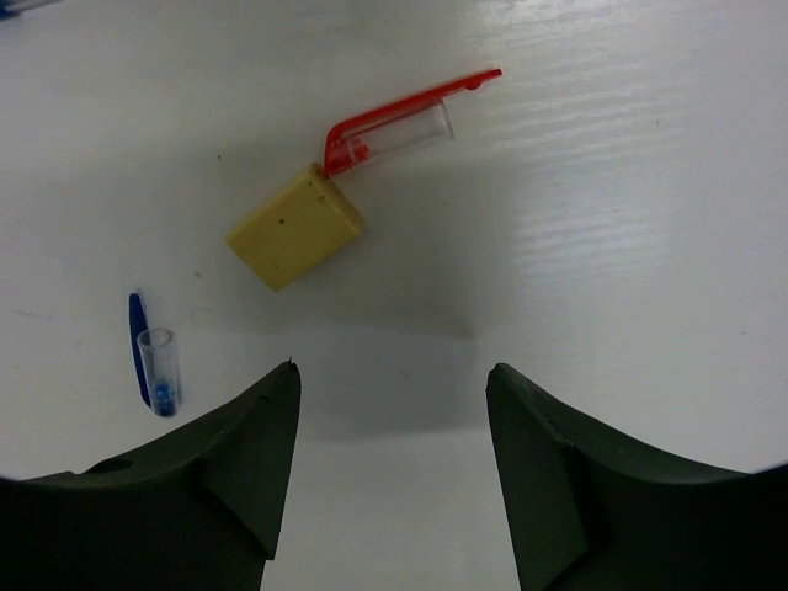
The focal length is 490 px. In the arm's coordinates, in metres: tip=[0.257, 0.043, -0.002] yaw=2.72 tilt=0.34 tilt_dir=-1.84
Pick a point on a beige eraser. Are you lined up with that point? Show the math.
Beige eraser: at (308, 221)
Where the gripper would land: (396, 340)
Gap right in the picture ≈ -0.023 m
Gap up in the picture ≈ 0.047 m
Picture right, in the arm's axes = (cos(yaw), sin(yaw)) = (cos(2.72), sin(2.72)) = (-0.912, 0.409)
Picture up, in the arm's axes = (-sin(yaw), cos(yaw)) = (-0.409, -0.912)
Move = gap right · picture right + gap up · picture up = -0.023 · (-0.912, 0.409) + 0.047 · (-0.409, -0.912) = (0.002, -0.052) m
Target = tip + move = (0.257, 0.043) + (0.002, -0.052) = (0.259, -0.009) m
Length of the move = √(0.002² + (-0.052)²) = 0.052 m
Lined up (within 0.02 m)? 0.052 ≥ 0.02, so no
